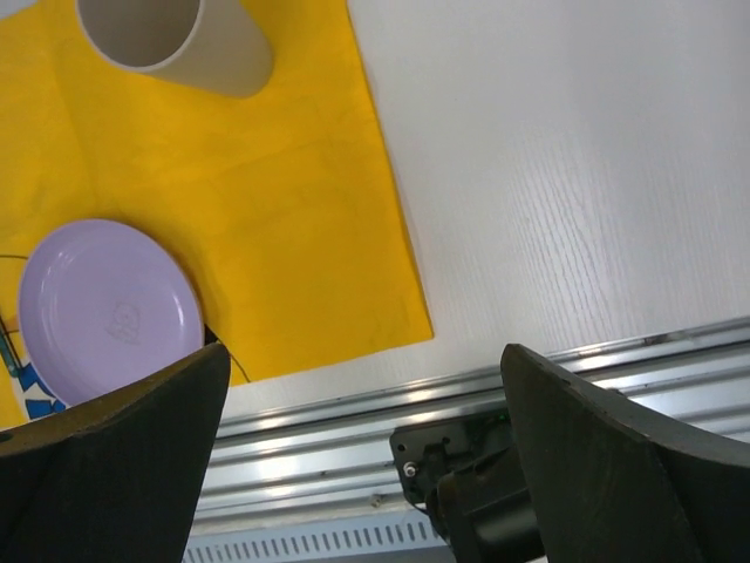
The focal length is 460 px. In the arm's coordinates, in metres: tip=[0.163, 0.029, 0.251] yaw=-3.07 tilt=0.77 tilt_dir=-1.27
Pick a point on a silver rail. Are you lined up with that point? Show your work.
Silver rail: pixel (609, 360)
Spot straight below the gripper: (427, 273)
Offset right in the picture: about 0.151 m
Offset up in the picture: about -0.067 m
Picture right, in the arm's axes = (cos(yaw), sin(yaw)) = (cos(-3.07), sin(-3.07)) = (-0.997, -0.072)
Picture up, in the arm's axes = (-sin(yaw), cos(yaw)) = (0.072, -0.997)
Move = offset right * picture right + offset up * picture up = 0.151 * (-0.997, -0.072) + (-0.067) * (0.072, -0.997) = (-0.155, 0.056) m
Goal = tip + move = (0.163, 0.029) + (-0.155, 0.056) = (0.008, 0.085) m
Length of the move = sqrt((-0.155)^2 + 0.056^2) = 0.165 m
Lined up (within 0.02 m)? 0.165 >= 0.02, so no
